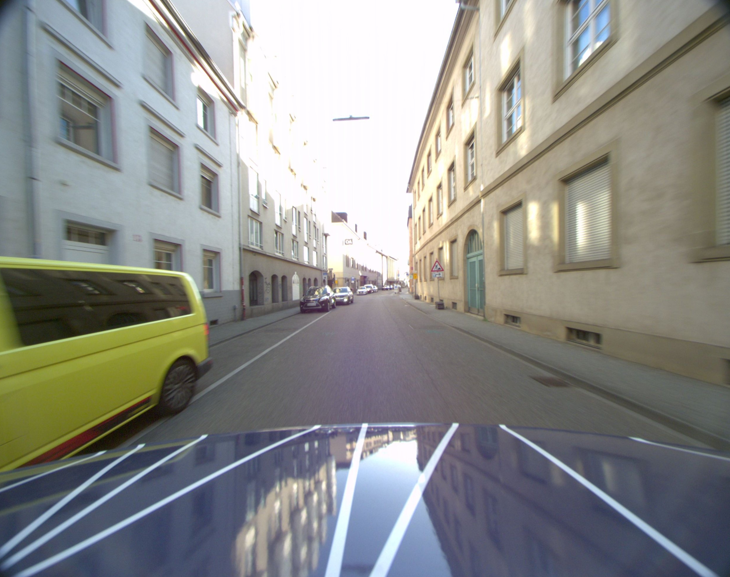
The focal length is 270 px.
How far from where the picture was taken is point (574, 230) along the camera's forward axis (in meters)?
6.20

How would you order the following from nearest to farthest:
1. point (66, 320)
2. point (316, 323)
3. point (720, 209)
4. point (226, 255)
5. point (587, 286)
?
point (66, 320) < point (720, 209) < point (587, 286) < point (226, 255) < point (316, 323)

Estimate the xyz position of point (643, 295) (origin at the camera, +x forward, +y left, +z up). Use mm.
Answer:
(4533, -4737, -125)

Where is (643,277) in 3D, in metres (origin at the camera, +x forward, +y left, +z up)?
(4.52, -4.72, 0.19)

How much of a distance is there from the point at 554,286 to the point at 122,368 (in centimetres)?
826

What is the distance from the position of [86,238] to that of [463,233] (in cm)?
1380

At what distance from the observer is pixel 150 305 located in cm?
332

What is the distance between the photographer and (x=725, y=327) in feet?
11.5

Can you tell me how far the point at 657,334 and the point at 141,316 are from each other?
294 inches

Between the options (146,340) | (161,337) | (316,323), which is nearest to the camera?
(146,340)

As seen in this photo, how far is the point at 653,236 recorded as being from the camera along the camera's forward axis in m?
4.34

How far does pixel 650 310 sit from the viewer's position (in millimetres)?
4424

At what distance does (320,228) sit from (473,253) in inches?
801

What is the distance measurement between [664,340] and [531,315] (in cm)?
336

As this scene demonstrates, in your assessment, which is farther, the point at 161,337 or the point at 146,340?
the point at 161,337

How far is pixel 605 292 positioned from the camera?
5.26 m

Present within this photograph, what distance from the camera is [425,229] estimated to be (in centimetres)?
2428

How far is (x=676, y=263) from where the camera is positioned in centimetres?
403

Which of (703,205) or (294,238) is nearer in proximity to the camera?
(703,205)

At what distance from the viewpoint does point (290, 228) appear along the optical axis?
19.7m

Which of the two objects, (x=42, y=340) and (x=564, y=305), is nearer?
(x=42, y=340)

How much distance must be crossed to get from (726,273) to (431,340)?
572 cm

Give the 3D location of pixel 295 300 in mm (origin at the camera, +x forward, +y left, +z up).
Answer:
(20504, 5313, -897)
